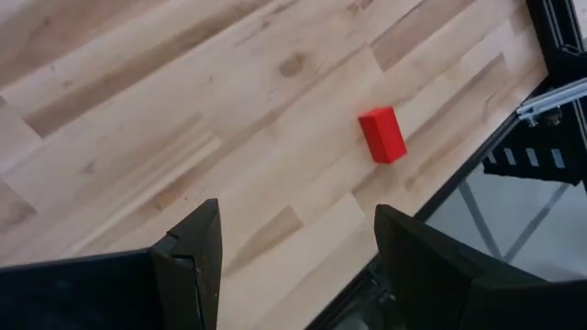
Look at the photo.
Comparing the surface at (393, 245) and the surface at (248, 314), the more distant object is the surface at (248, 314).
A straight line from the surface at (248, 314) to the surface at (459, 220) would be 12.9 inches long.
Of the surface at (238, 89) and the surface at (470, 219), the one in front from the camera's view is the surface at (238, 89).
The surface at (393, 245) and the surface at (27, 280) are 3.4 inches apart.
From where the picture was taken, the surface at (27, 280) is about 1.5 inches away.
